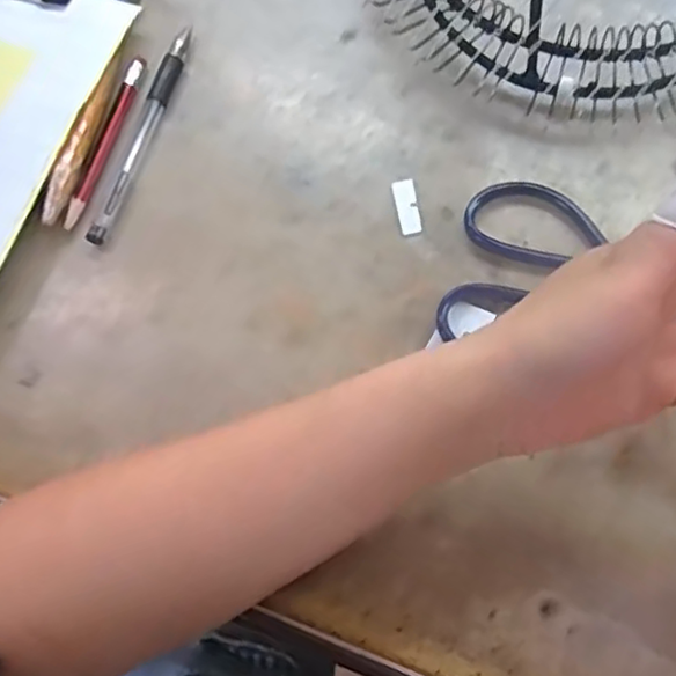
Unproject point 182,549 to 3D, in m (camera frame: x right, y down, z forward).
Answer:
(-0.048, 0.070, 0.251)

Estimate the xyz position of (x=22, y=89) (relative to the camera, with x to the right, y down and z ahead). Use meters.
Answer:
(-0.151, -0.123, 0.411)

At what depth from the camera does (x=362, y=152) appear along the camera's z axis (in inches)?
15.24

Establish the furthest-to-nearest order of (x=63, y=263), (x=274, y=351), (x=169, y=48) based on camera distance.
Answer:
(x=169, y=48), (x=63, y=263), (x=274, y=351)

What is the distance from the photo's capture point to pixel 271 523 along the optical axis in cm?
25.4

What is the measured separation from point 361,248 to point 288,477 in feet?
0.479

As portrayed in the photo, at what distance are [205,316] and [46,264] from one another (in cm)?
8.2

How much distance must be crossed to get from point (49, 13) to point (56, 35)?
0.060 ft

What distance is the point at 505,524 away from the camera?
0.295 metres

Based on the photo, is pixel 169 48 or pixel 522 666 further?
pixel 169 48

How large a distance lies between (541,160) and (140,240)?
20.2 centimetres

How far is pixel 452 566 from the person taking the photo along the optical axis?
0.295 metres

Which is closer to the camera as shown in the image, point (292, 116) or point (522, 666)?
point (522, 666)

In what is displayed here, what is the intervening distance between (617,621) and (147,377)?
0.232 m

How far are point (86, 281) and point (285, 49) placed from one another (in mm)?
164

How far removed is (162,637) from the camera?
252mm

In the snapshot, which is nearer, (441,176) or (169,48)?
(441,176)

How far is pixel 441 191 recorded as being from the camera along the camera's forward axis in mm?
367

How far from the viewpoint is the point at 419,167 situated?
1.237ft

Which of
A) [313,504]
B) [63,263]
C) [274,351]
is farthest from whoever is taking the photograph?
[63,263]

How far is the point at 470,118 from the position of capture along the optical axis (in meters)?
0.378

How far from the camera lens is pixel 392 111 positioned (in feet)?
1.290

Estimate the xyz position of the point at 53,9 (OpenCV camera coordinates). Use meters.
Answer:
(-0.145, -0.175, 0.439)
